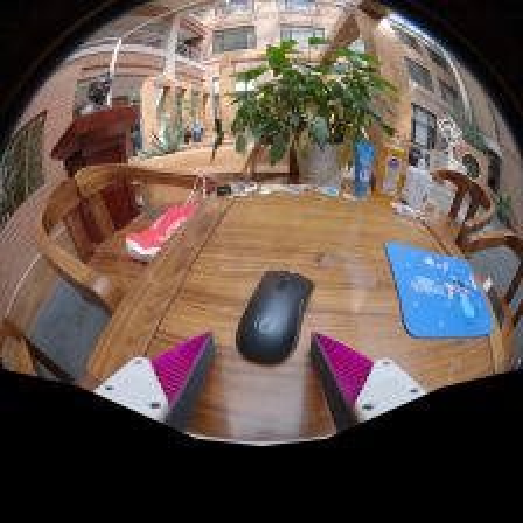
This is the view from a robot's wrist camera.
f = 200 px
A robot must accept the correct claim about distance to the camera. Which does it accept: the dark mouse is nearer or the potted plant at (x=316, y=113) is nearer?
the dark mouse is nearer
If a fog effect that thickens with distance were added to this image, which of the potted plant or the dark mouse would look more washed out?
the potted plant
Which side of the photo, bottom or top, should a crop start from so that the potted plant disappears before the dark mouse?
top
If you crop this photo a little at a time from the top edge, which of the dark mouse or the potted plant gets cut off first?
the potted plant
